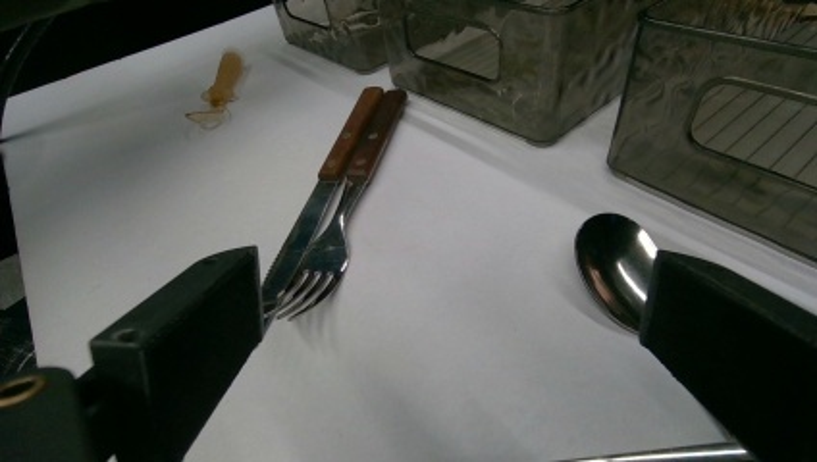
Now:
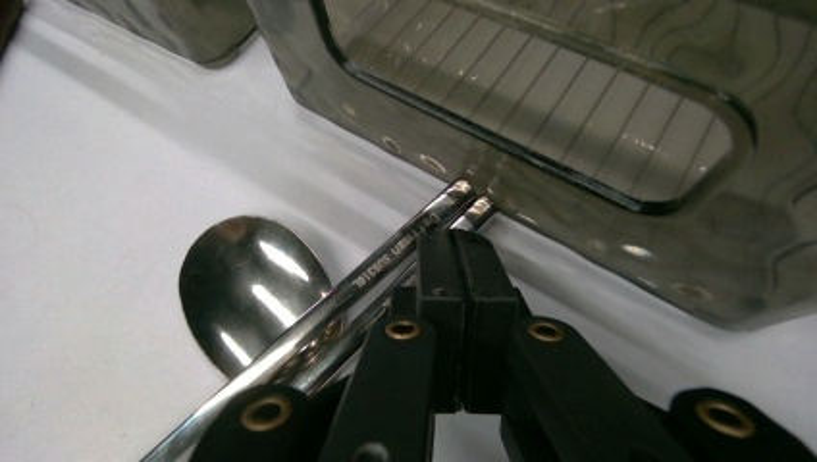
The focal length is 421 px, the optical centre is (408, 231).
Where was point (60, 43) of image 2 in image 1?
[432, 123]
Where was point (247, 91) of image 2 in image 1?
[567, 162]
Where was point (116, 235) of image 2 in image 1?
[490, 224]
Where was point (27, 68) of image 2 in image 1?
[414, 134]
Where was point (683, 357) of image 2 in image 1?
out of view
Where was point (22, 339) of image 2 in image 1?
[437, 268]
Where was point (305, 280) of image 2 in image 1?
[647, 258]
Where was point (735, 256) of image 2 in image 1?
out of view
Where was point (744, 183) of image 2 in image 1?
out of view
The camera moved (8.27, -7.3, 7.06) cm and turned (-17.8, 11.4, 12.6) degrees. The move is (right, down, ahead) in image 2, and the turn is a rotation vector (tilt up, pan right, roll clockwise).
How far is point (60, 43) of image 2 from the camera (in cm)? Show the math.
Same point in image 1: (432, 123)
Lens distortion: small
Without the rotation = (432, 123) rotated by (17.8, -11.4, -12.6) degrees = (301, -30)
Disparity in x = 301 - 60 = 241 px
Pixels from centre = 301 - 408 = -107 px
Depth = (focal length * move right - pixels from centre * move ahead) / disparity = (421 * 8.27 - (-107) * 7.06) / 241 = (3481.67 - (-755.42)) / 241 = 4237.09 / 241 = 17.6 cm
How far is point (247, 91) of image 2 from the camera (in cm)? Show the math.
Same point in image 1: (567, 162)
Lens distortion: small
Without the rotation = (567, 162) rotated by (17.8, -11.4, -12.6) degrees = (455, -4)
Disparity in x = 455 - 247 = 208 px
Pixels from centre = 455 - 408 = 47 px
Depth = (focal length * move right - pixels from centre * move ahead) / disparity = (421 * 8.27 - 47 * 7.06) / 208 = (3481.67 - 331.82) / 208 = 3149.85 / 208 = 15.1 cm
